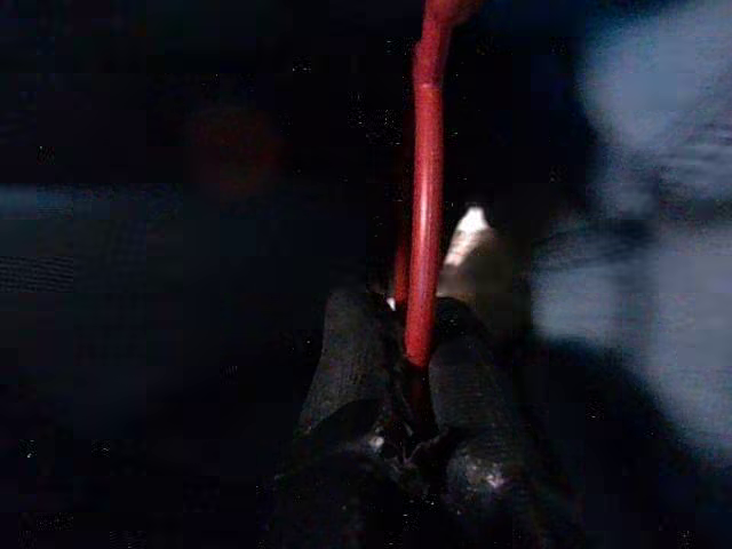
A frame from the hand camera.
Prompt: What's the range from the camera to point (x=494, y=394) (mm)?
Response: The depth at point (x=494, y=394) is 66 millimeters.

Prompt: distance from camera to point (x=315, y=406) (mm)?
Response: In this image, the depth of point (x=315, y=406) is roughly 66 millimeters.

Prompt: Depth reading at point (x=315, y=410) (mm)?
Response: The distance from the camera to point (x=315, y=410) is 65 millimeters.

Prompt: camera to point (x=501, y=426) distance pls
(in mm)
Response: Measured from the camera, point (x=501, y=426) is 62 millimeters away.

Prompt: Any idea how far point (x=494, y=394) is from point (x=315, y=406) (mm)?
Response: The vector from point (x=494, y=394) to point (x=315, y=406) has a length of 26 millimeters.

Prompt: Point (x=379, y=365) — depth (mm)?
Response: The camera is separated from point (x=379, y=365) by 68 millimeters.

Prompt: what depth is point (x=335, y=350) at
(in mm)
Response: The estimated depth of point (x=335, y=350) from the camera is 72 millimeters.

